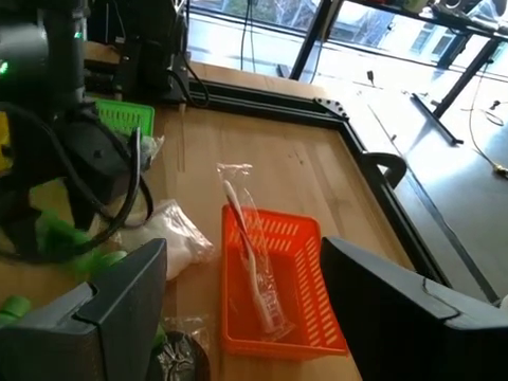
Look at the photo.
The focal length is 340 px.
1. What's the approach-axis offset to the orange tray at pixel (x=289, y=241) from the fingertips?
Roughly 26.2 centimeters
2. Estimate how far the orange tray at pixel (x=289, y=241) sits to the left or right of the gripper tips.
7.4 centimeters right
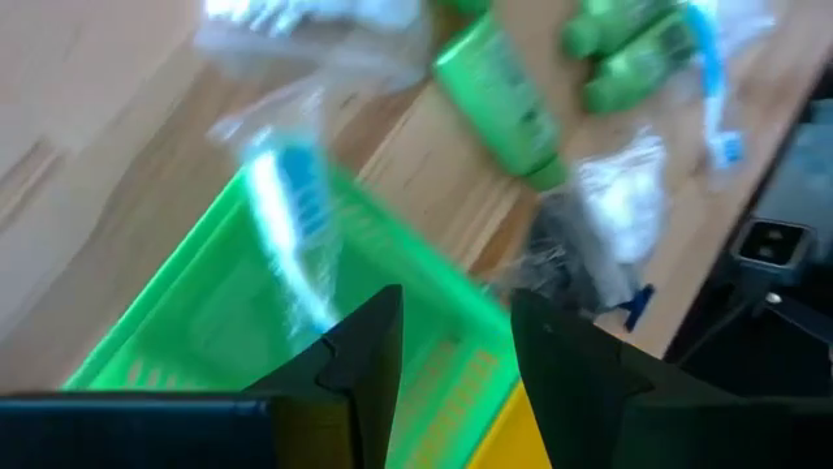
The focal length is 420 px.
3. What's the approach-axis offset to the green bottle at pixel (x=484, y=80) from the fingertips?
Roughly 12.4 centimeters
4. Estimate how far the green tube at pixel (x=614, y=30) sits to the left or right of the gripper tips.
10.4 centimeters right
